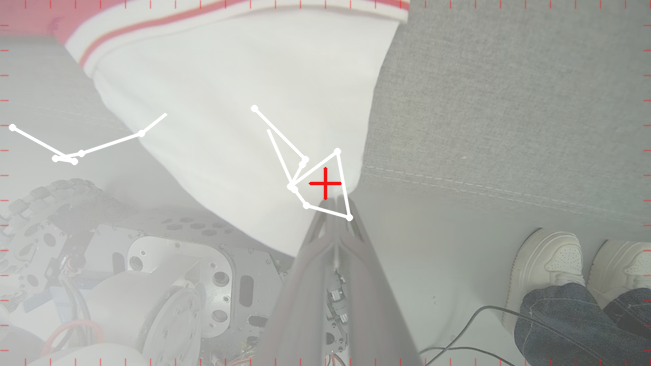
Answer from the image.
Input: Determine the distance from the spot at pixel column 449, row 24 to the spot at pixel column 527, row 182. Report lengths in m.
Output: 0.101 m
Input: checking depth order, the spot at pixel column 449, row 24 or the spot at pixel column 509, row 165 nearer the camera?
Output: The spot at pixel column 449, row 24
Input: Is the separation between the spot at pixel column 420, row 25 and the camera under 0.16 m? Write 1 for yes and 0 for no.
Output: 1
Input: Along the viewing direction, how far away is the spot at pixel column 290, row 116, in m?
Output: 0.112 m
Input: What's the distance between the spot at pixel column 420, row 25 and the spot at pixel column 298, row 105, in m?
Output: 0.071 m
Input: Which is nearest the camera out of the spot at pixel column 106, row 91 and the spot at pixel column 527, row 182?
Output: The spot at pixel column 106, row 91
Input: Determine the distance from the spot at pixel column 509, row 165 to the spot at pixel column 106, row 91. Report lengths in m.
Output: 0.208 m
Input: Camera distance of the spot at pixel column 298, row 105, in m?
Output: 0.110 m
